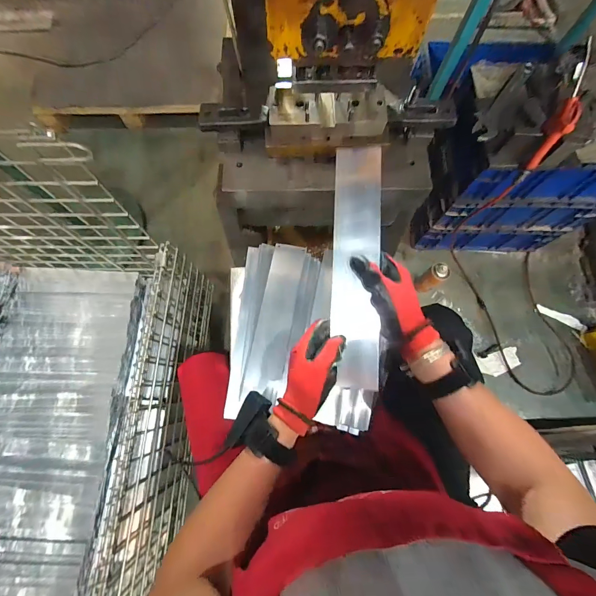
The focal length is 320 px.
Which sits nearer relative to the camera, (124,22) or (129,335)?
(129,335)

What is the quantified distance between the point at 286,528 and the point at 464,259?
1226 millimetres

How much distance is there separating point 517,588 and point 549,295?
1.323 meters

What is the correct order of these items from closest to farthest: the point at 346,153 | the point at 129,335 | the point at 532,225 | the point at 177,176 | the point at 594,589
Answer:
the point at 594,589 → the point at 346,153 → the point at 129,335 → the point at 532,225 → the point at 177,176

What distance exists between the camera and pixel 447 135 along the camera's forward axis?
971mm

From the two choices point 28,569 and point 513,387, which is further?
point 513,387

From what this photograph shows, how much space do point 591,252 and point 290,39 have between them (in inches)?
58.52

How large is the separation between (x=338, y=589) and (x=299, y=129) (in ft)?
1.849

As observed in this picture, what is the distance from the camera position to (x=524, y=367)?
1.230m

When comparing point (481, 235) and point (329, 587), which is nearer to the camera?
point (329, 587)

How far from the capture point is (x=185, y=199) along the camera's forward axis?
4.208ft

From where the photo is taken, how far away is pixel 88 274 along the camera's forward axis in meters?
1.029

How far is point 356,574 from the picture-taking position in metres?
0.226

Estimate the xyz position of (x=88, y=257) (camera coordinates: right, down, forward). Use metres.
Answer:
(-0.556, -0.108, 0.826)

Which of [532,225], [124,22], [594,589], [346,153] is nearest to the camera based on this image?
[594,589]

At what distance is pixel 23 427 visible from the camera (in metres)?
0.875

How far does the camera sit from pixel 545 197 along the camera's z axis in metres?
0.933

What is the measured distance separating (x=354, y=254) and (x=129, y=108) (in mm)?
1392

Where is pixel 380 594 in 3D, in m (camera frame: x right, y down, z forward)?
(0.053, 0.191, 0.217)

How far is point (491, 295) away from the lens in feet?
4.282

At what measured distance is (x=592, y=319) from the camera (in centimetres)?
122.6

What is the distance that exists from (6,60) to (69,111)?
90.1 cm

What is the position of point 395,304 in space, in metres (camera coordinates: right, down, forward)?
(0.118, 0.006, 0.395)
